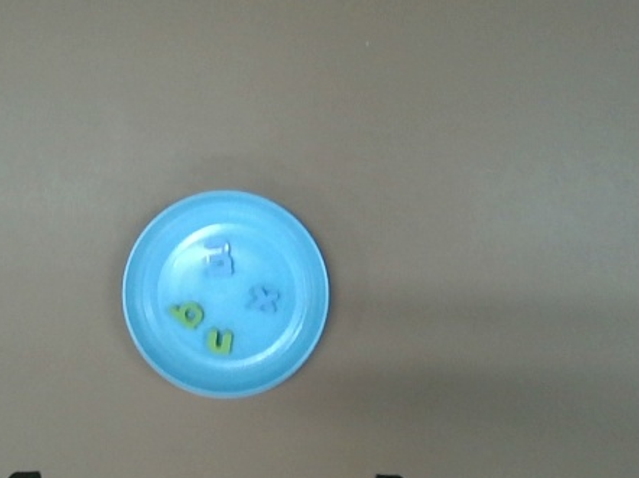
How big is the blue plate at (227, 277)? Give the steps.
Actual size ≈ 19.9 cm
Opposite edges: (226, 191), (226, 396)
Size in pixels = 396 − 191 = 205 px
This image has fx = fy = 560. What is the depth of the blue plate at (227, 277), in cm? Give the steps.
Depth = focal length × actual size ÷ size in pixels = 560 × 19.9 ÷ 205 = 54.4 cm
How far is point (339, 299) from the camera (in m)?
0.563
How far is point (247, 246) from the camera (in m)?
0.557
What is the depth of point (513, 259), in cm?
55.5
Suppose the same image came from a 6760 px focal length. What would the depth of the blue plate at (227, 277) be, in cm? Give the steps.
Depth = focal length × actual size ÷ size in pixels = 6760 × 19.9 ÷ 205 = 656.2 cm
